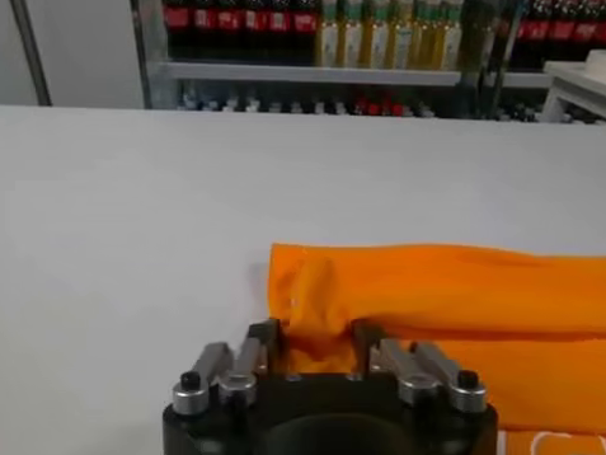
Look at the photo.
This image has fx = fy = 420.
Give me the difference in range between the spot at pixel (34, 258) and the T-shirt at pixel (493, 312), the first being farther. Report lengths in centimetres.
approx. 3.8 cm
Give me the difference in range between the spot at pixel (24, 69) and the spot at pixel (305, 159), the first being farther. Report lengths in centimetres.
approx. 123.8 cm
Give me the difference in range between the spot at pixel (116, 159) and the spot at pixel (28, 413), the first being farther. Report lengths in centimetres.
approx. 25.0 cm
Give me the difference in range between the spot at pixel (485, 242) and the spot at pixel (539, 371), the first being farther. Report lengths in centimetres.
approx. 11.5 cm
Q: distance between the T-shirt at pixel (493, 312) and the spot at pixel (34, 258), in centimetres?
approx. 30.7 cm
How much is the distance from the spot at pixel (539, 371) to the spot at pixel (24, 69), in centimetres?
approx. 208.4 cm
